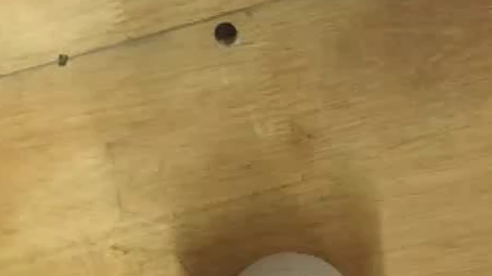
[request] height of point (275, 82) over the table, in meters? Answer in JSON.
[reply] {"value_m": 0.000}
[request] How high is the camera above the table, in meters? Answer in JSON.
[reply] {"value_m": 0.330}
